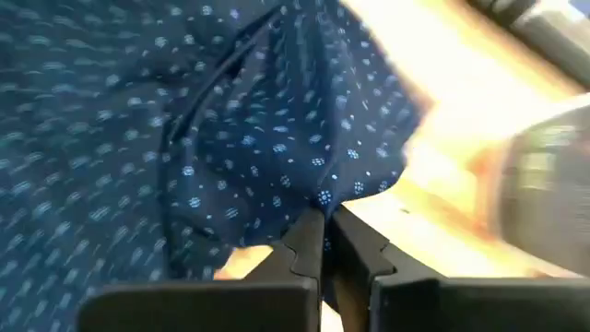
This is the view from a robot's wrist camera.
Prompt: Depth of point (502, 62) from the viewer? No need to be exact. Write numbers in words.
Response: Two hundred ten millimetres

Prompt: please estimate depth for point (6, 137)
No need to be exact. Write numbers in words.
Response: One hundred fifty-five millimetres

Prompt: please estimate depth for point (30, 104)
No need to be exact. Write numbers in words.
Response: One hundred fifty-nine millimetres

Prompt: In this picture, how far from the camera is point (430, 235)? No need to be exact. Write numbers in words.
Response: Two hundred six millimetres

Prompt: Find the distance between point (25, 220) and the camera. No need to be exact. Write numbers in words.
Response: One hundred fifty-nine millimetres

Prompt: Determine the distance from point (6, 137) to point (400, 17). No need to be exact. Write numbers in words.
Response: Two hundred forty-three millimetres

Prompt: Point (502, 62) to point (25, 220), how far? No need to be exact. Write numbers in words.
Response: Three hundred thirteen millimetres

